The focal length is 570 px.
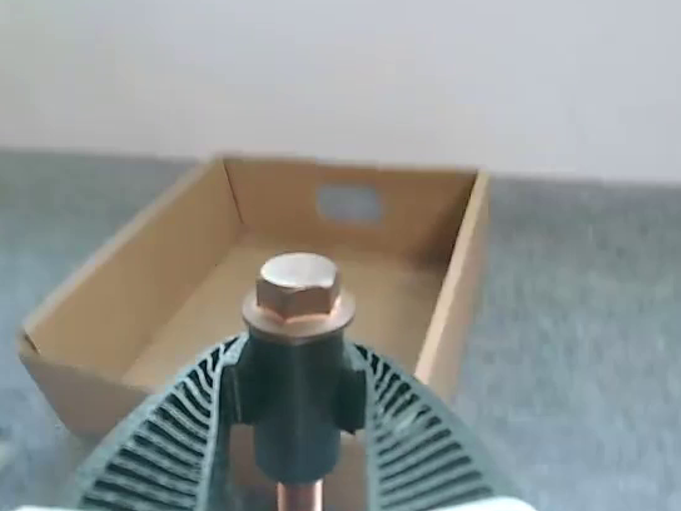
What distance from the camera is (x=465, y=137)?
16.95 inches

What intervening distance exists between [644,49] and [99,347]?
369 mm

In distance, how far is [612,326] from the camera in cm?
31.2

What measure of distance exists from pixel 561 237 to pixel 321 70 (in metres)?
0.21

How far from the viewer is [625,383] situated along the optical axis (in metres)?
0.28

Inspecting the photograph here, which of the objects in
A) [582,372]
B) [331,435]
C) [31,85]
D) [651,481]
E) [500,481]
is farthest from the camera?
[31,85]

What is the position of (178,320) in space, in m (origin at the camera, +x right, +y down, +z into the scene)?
(-0.099, 0.039, 0.352)

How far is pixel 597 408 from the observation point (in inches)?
10.69

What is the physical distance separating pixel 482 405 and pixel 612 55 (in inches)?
9.67

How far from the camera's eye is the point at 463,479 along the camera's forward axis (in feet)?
0.28

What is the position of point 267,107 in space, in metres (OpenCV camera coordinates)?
(-0.060, -0.122, 0.467)

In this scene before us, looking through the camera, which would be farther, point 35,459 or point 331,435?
point 35,459

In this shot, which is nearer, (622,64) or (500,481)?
(500,481)

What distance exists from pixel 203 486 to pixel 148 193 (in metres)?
0.47

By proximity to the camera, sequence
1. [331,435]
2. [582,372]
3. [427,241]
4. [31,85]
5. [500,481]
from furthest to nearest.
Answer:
[31,85] > [427,241] > [582,372] > [331,435] > [500,481]

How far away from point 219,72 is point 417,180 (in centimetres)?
22.1

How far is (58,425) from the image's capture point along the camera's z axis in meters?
0.31

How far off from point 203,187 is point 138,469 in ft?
0.95

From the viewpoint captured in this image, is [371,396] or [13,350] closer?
[371,396]

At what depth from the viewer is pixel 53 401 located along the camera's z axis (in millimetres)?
279

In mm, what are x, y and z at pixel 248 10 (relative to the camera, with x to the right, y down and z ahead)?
(-69, -182, 421)

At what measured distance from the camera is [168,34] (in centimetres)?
45.4

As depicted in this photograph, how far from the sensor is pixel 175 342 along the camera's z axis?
0.34 m
